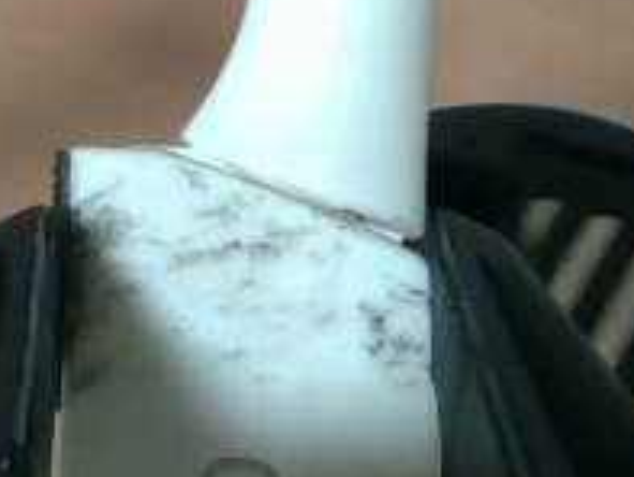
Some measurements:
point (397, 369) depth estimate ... 120mm.
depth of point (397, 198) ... 124mm.
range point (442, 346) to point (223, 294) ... 25mm.
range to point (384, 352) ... 120mm.
